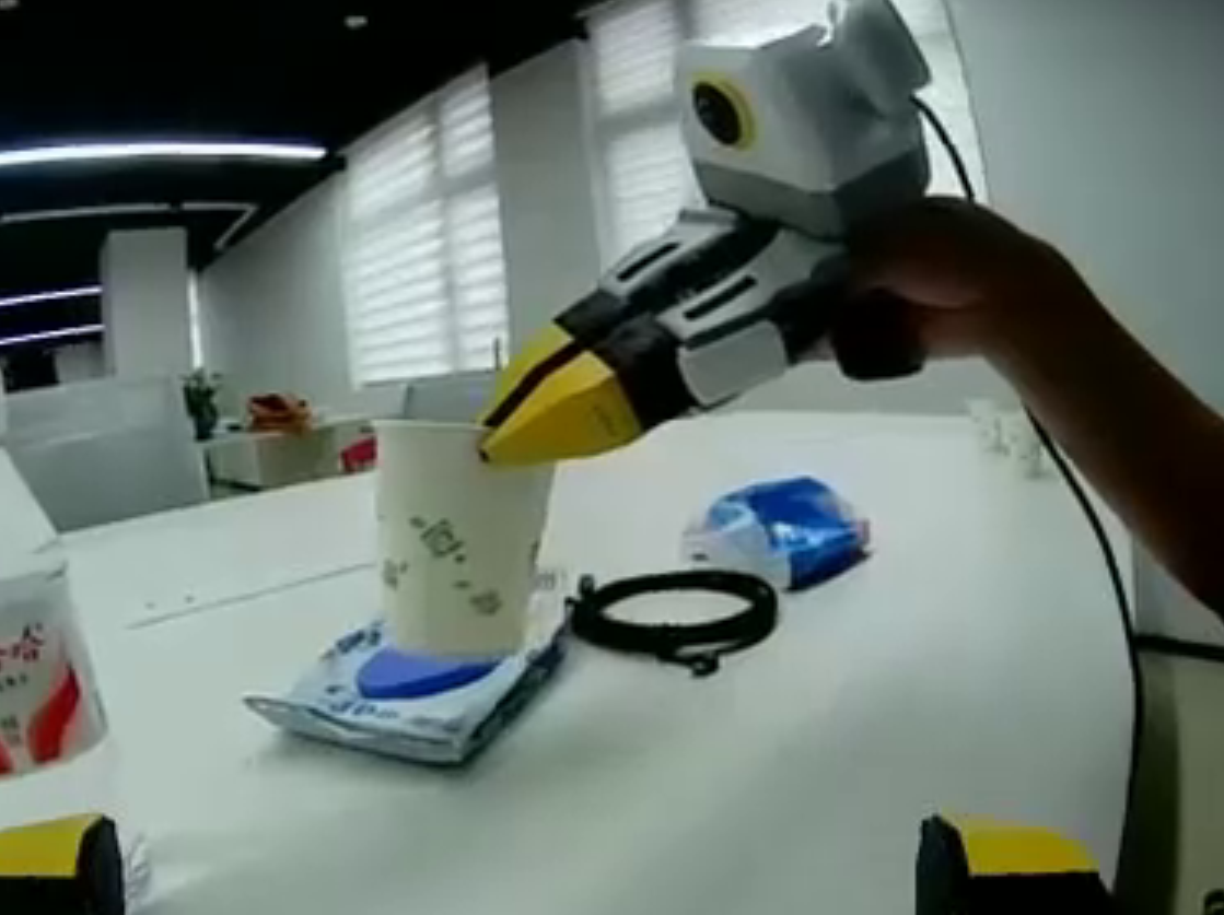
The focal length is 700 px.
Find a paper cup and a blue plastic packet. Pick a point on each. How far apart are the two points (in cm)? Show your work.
Paper cup: at (464, 523), depth ≈ 22.6 cm
Blue plastic packet: at (792, 532), depth ≈ 47.9 cm
Offset across the image ≈ 20.8 cm
Depth offset = 47.9 - 22.6 = 25.3 cm
Total distance = √(offset across the image² + depth offset²) = √(20.8² + 25.3²) = 32.8 cm
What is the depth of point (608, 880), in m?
0.199
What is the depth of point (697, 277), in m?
0.227
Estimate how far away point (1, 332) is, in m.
4.317
